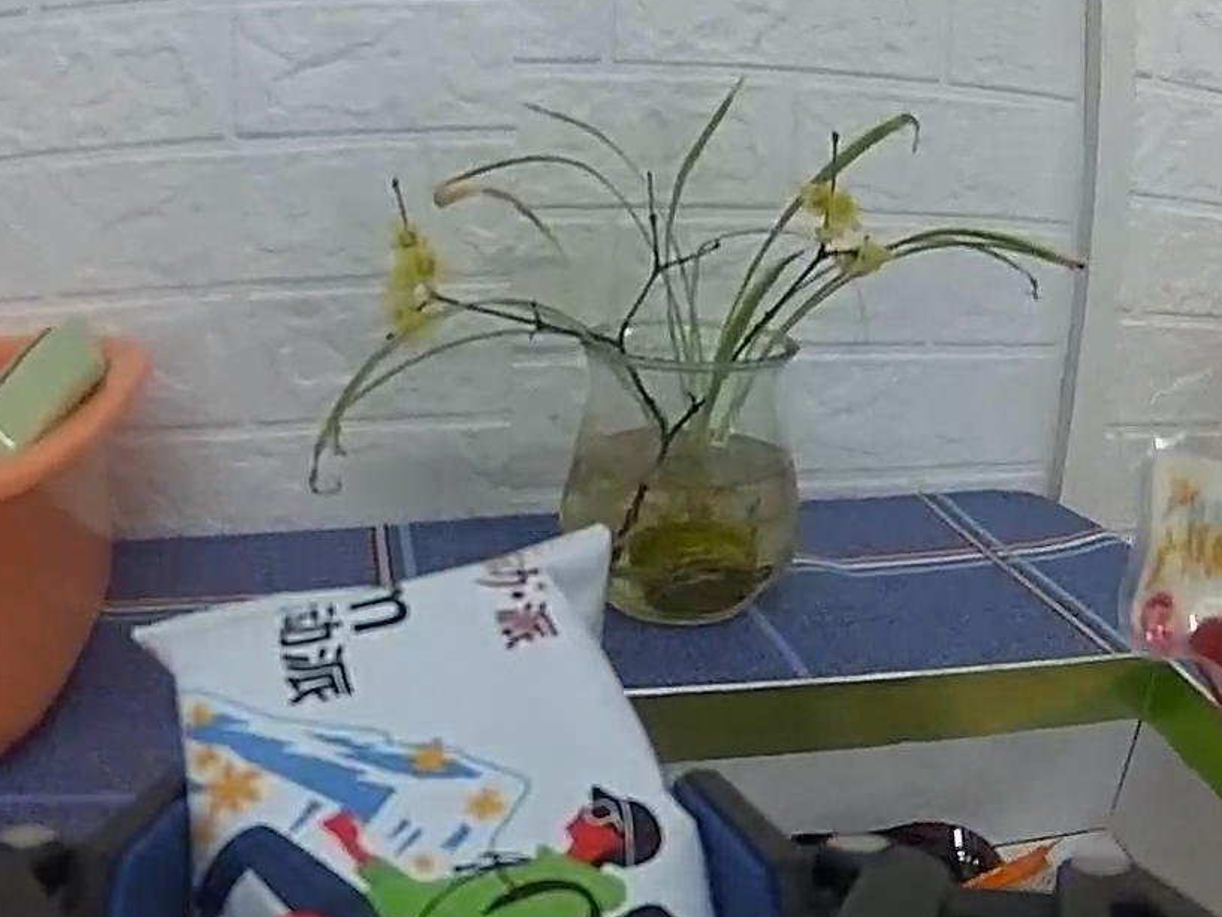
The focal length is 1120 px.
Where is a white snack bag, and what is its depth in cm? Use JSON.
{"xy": [444, 857], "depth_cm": 12.6}
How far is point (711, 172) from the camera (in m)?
0.558
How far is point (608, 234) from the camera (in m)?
0.565
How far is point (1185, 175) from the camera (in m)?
0.580
